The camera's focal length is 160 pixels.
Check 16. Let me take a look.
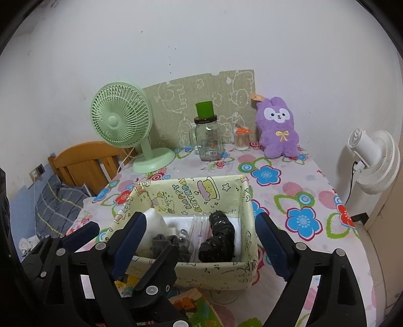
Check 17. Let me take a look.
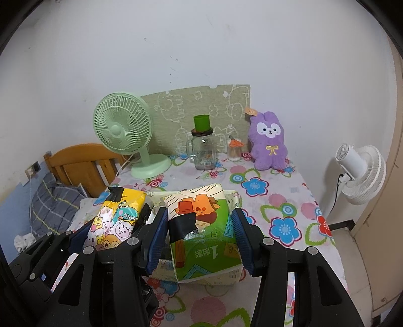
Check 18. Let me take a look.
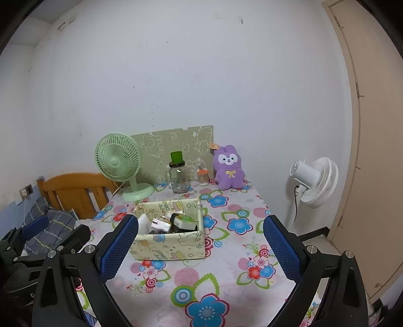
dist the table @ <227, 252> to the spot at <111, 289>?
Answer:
~0.32 m
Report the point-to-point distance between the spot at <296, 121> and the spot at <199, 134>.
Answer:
~0.56 m
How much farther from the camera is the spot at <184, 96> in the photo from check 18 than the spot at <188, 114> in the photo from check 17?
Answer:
0.10 m
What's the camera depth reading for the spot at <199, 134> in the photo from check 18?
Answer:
~0.76 m
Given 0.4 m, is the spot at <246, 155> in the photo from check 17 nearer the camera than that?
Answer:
nope
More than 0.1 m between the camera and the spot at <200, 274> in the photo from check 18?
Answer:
yep
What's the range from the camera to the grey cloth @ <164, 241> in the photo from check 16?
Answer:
~0.19 m
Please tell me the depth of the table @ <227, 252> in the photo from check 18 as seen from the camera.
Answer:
~0.36 m
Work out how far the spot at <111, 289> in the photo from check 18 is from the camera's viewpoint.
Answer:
~0.25 m
